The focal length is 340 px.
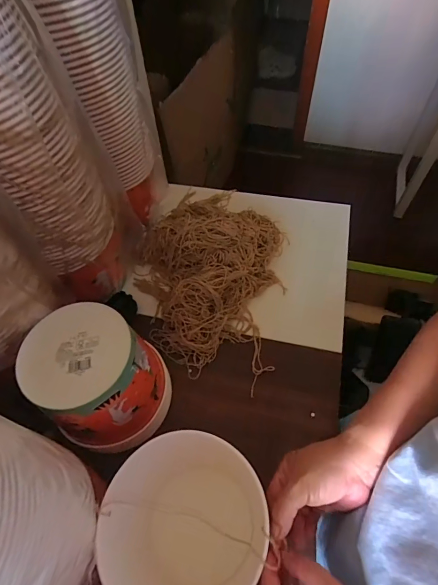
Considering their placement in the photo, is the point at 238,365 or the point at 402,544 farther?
the point at 238,365

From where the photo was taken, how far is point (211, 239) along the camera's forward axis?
1.963ft

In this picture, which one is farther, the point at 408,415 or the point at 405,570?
the point at 408,415

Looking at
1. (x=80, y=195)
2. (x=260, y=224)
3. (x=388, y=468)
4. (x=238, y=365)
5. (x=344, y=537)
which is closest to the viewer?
(x=388, y=468)

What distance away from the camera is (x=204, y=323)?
570 millimetres

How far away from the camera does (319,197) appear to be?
233.3 centimetres

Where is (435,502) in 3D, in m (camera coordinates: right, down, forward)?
(0.157, 0.152, 0.249)

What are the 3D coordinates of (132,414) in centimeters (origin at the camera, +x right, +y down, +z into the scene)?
(-10.9, 15.3, 43.3)

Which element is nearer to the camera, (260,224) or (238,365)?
(238,365)

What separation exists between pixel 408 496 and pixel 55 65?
0.524 meters

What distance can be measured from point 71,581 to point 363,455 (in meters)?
0.272

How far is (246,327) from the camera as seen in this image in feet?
1.935

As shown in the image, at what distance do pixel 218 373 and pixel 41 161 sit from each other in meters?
0.374

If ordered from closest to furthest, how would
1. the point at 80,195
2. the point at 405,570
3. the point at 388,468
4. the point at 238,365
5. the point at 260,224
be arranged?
the point at 405,570, the point at 388,468, the point at 80,195, the point at 238,365, the point at 260,224

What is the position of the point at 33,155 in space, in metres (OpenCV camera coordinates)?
(-0.197, -0.145, 0.366)

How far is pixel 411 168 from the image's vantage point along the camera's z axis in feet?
6.843

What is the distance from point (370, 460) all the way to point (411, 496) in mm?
47

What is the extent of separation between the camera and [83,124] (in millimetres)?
421

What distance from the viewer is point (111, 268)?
22.75 inches

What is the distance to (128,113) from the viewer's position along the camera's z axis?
511 mm

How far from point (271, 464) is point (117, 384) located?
244 millimetres

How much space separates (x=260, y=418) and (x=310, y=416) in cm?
7.4

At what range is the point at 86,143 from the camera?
1.427 feet
